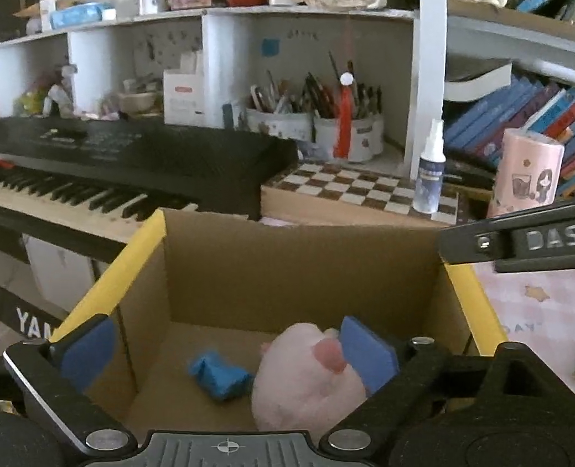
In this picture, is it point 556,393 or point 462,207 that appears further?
point 462,207

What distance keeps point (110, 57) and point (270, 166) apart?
64.0cm

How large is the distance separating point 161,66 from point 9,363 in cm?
110.2

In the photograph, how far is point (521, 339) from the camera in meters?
0.363

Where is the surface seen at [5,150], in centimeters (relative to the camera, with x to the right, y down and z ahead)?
(-63.0, -18.7, 76.1)

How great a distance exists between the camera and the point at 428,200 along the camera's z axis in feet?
1.642

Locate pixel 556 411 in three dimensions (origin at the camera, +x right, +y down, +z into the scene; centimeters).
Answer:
(5.4, 3.5, 6.3)

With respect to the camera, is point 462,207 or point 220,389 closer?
point 220,389

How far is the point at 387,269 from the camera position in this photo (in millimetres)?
326

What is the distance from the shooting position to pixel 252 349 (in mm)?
350

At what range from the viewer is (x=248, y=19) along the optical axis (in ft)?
2.727

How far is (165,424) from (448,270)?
23.5cm

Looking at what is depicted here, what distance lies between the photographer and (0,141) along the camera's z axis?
2.634 ft

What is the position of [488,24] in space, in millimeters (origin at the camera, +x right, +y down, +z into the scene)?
(358, -349, 584)

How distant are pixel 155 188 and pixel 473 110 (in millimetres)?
535

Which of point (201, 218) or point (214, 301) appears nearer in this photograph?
point (201, 218)

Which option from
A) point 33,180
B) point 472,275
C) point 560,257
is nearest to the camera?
point 560,257

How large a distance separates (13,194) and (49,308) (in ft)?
2.665

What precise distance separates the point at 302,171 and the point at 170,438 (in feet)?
1.928

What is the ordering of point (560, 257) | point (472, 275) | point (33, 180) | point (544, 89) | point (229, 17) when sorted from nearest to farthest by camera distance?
point (560, 257), point (472, 275), point (544, 89), point (33, 180), point (229, 17)

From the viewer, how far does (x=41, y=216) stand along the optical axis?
1.782ft

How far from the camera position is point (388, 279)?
33.0cm

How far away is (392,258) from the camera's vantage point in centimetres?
32.1
